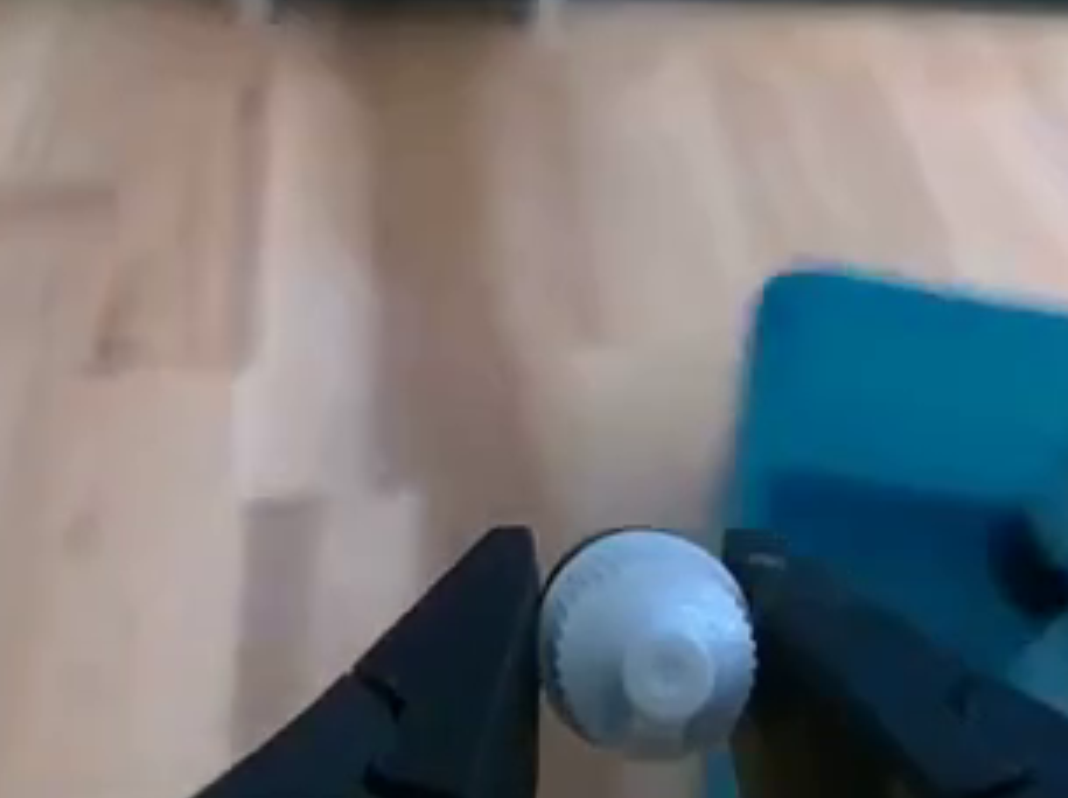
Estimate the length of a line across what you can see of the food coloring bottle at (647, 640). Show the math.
True size: about 1.8 cm
Edge pixels: (647, 530), (647, 757)
Size in pixels = 757 - 530 = 227 px
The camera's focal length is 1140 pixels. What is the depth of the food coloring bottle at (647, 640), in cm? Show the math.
Distance from the camera = focal length * true size / size in pixels = 1140 * 1.8 / 227 = 9.0 cm
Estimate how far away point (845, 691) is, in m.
0.072
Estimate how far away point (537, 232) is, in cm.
34.1
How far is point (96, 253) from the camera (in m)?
0.317
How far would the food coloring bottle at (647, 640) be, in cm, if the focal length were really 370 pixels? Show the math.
Distance from the camera = focal length * true size / size in pixels = 370 * 1.8 / 227 = 2.9 cm
